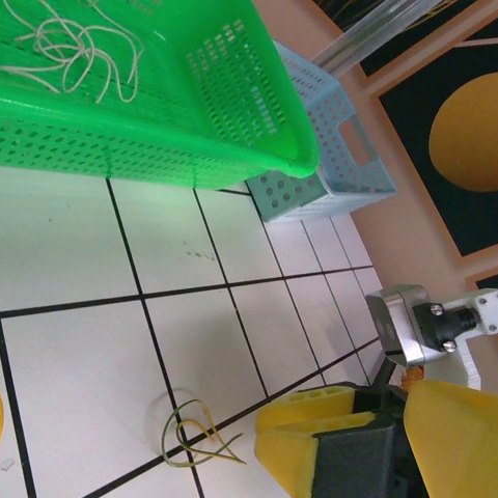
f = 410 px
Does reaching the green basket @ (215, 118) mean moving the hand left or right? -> right
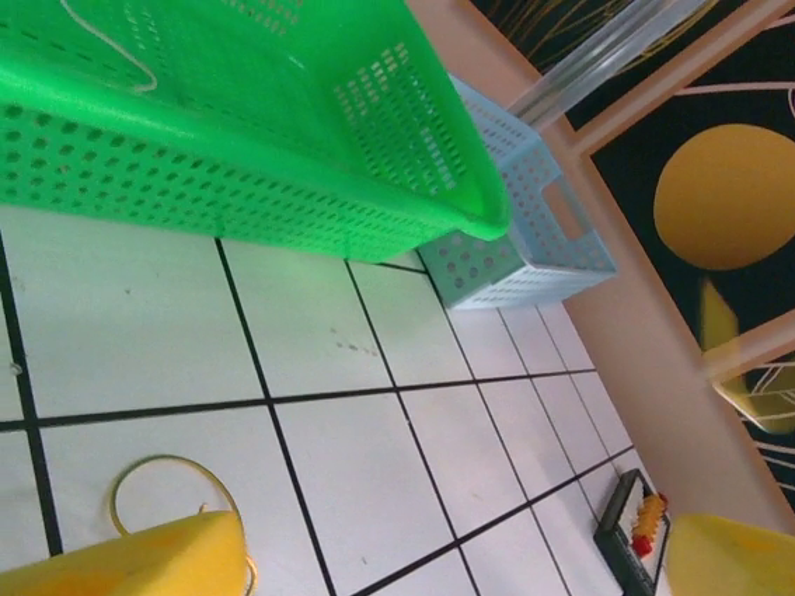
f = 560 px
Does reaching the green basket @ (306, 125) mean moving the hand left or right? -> left
